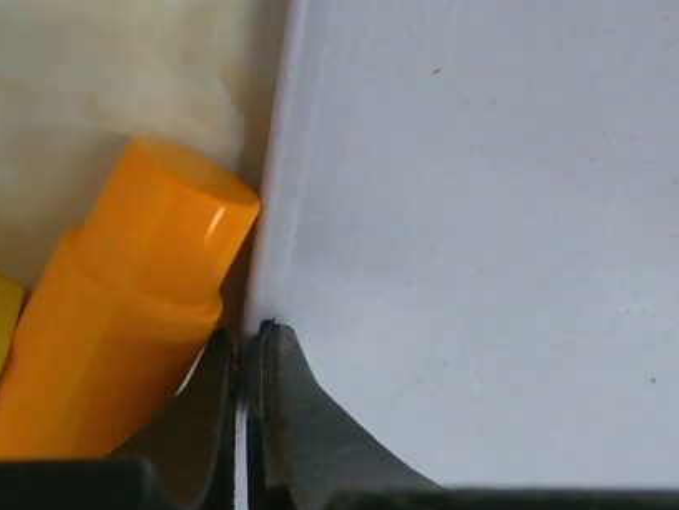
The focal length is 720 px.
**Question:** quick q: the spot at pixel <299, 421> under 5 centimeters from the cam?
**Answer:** No

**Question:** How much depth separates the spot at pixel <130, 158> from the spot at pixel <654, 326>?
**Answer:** 5.6 centimeters

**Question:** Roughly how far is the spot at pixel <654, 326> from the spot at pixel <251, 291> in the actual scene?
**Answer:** 9.6 centimeters

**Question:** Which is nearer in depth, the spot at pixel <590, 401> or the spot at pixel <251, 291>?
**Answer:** The spot at pixel <251, 291>

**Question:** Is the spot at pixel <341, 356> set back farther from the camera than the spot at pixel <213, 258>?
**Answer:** Yes

